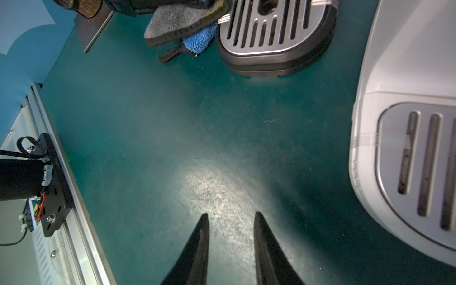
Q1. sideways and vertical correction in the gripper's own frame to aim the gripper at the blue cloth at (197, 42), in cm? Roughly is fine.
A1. Move 4cm left and 10cm up.

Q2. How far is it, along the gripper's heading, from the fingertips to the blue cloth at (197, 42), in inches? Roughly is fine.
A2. That'd be 7in.

